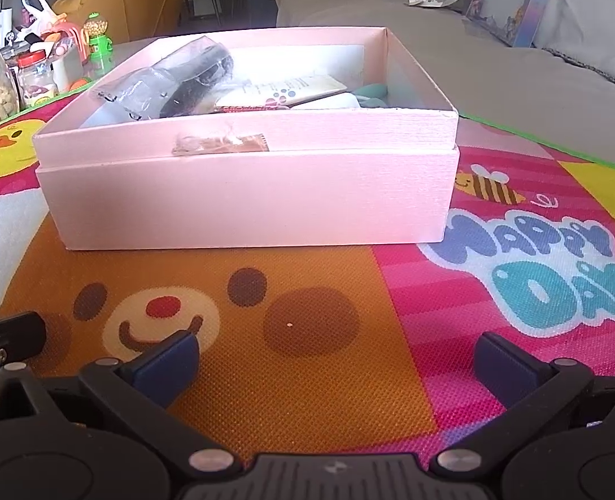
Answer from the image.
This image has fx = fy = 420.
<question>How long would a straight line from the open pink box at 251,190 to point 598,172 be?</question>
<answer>29.9 cm</answer>
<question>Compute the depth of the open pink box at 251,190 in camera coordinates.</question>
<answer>18.0 cm</answer>
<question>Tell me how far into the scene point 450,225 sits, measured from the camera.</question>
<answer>20.9 cm</answer>
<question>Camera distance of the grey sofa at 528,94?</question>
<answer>55.1 cm</answer>
